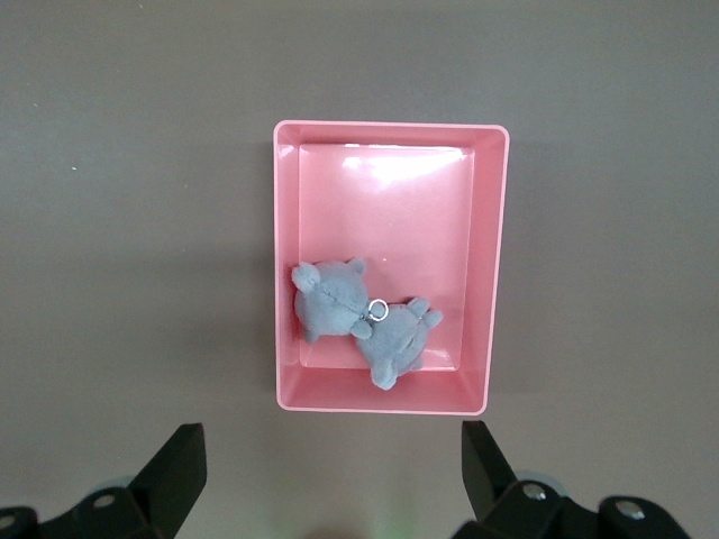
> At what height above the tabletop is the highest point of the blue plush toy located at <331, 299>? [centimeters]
7.8
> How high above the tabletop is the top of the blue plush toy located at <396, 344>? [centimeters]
7.3
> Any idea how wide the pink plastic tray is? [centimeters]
24.5
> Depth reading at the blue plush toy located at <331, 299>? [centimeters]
50.4
